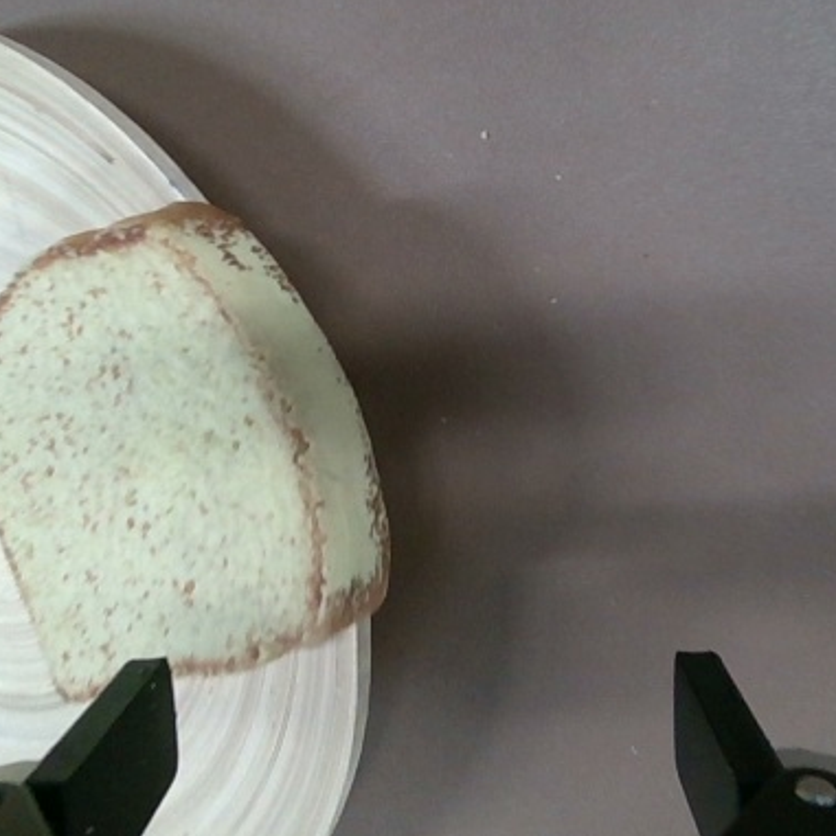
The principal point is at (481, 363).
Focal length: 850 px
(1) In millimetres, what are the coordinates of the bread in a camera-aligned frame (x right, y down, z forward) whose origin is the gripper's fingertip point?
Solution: -60, -51, 17
